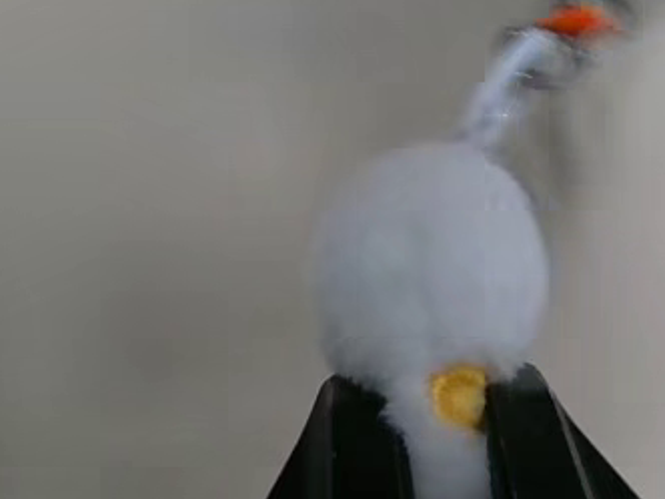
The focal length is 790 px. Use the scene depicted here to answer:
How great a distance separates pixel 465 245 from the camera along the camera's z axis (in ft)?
0.260

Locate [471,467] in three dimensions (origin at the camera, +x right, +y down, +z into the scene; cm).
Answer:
(1.3, 2.0, 7.1)

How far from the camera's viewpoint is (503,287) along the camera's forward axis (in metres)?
0.079

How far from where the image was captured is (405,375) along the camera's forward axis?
0.248 feet

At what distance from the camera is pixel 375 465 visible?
69 millimetres

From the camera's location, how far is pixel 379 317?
0.256 feet

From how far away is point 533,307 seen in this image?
0.269ft

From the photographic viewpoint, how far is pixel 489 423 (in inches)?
2.86

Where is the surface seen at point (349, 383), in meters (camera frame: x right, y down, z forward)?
(0.002, 0.014, 0.081)

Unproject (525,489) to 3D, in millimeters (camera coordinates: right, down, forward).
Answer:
(16, 20, 64)

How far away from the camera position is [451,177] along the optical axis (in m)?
0.084

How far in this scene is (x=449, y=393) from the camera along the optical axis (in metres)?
0.074
